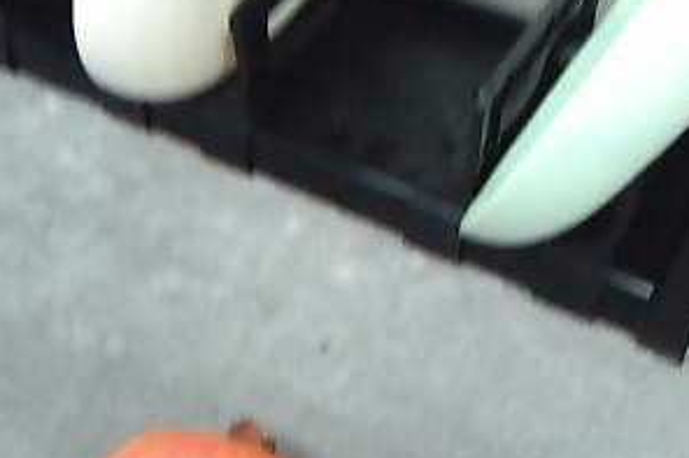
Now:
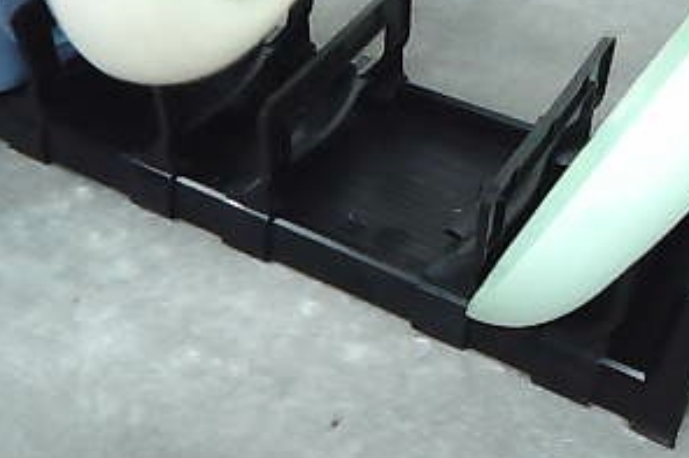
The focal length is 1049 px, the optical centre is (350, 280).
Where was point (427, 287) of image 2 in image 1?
[419, 200]
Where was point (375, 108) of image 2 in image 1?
[363, 3]
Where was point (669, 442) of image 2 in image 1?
[678, 358]
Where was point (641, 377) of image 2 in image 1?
[648, 293]
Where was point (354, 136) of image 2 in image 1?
[341, 35]
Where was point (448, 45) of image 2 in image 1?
out of view
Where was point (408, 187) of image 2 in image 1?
[399, 90]
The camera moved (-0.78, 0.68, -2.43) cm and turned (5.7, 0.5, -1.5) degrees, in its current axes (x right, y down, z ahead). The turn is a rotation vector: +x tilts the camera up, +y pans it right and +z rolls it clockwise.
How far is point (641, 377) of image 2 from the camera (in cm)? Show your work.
Match in image 1: (648, 293)
Lens distortion: small
With the camera's turn undone = (648, 293) rotated by (-5.7, -0.5, 1.5) degrees = (638, 405)
Shift in y = 405 − 377 = 28 px
Pixels from centre = 405 − 280 = 125 px
Depth = (focal length × move down − pixels from centre × move ahead) ÷ shift = (1049 × 0.68 − 125 × (-2.43)) ÷ 28 = (713.32 − (-303.75)) ÷ 28 = 1017.07 ÷ 28 = 36.3 cm
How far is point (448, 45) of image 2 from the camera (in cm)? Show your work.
Match in image 1: out of view, so can't triangulate
Estimated depth ≈ 52.7 cm
